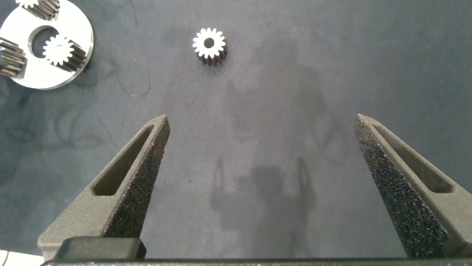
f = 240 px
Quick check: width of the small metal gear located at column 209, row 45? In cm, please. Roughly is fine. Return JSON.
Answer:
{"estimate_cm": 4}
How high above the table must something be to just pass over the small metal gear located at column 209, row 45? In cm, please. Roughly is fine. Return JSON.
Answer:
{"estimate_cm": 3}
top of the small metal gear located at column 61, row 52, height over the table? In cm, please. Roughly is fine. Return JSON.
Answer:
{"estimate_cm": 3}
